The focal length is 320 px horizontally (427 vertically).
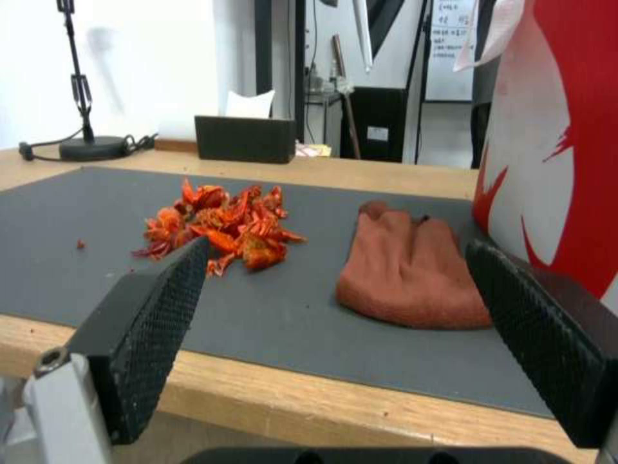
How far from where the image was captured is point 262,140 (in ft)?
2.48

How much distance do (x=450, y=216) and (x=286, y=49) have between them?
0.86 meters

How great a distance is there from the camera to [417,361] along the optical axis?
237mm

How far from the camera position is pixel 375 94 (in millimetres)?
2667

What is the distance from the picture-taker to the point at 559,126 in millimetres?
260

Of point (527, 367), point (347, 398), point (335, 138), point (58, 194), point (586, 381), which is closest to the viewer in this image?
point (586, 381)

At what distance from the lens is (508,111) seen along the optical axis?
0.34 m

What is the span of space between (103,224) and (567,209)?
52.4cm

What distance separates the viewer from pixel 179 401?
0.22m

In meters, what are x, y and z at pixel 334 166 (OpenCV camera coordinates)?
(0.062, -0.123, 0.772)

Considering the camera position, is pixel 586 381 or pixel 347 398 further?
pixel 347 398

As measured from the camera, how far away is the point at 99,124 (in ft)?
3.09

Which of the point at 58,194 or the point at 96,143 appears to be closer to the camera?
the point at 58,194

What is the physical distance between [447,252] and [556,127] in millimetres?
126

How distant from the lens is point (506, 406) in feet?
0.67

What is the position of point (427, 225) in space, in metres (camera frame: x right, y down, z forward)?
(0.149, -0.007, 0.395)

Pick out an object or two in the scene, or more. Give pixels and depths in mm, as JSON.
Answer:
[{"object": "red-and-white takeout bag", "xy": [560, 141], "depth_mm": 260}, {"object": "rust-brown towel", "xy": [409, 270], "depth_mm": 308}]

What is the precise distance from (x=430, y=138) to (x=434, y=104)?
0.680 feet
